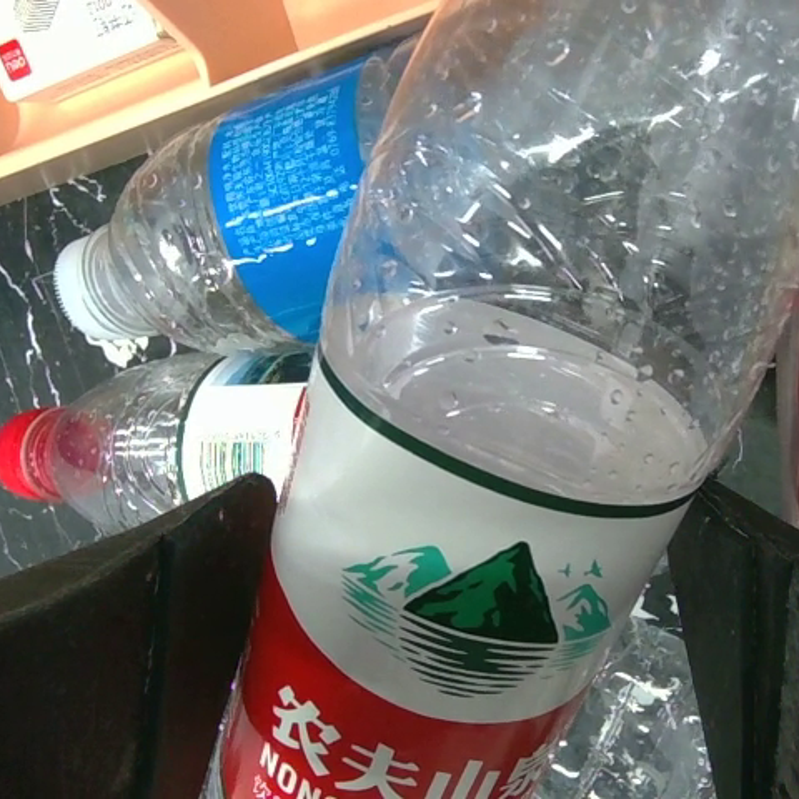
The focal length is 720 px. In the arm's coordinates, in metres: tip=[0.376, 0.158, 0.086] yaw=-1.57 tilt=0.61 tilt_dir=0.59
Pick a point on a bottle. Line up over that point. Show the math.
Bottle: at (203, 265)
Going straight down, the gripper lands at: (467, 490)
Offset right in the image: about -0.067 m
Offset up in the image: about 0.041 m
Image right, in the arm's axes = (cos(yaw), sin(yaw)) = (cos(-1.57), sin(-1.57)) = (0.001, -1.000)
Image up, in the arm's axes = (-sin(yaw), cos(yaw)) = (1.000, 0.001)
Move = offset right * image right + offset up * image up = -0.067 * (0.001, -1.000) + 0.041 * (1.000, 0.001) = (0.041, 0.067) m
Goal = tip + move = (0.376, 0.158) + (0.041, 0.067) = (0.417, 0.225) m
Length of the move = sqrt(0.041^2 + 0.067^2) = 0.079 m
Lined up before moving (within 0.02 m)? 0.079 >= 0.02, so no
